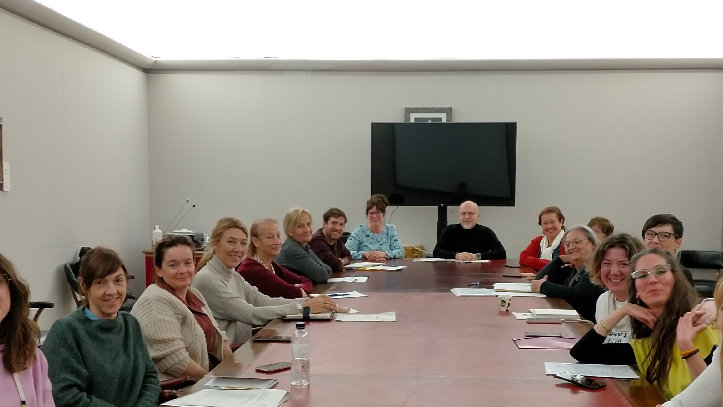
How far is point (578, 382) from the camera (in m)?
2.768
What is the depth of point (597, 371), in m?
2.967
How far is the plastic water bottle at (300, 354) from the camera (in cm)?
277.0
